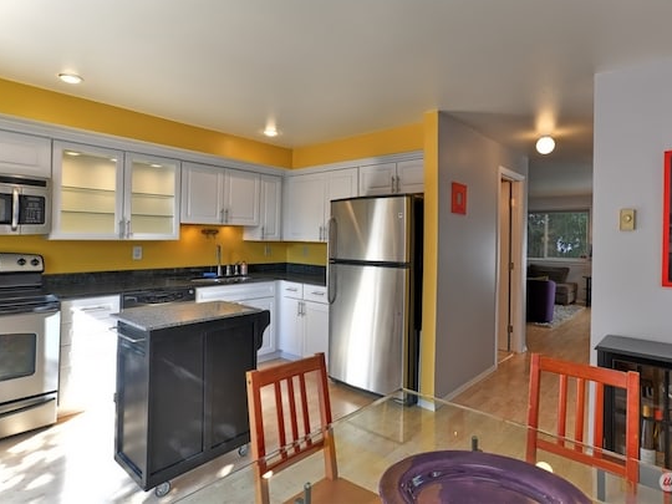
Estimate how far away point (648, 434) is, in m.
2.018
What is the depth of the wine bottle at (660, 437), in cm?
198.5
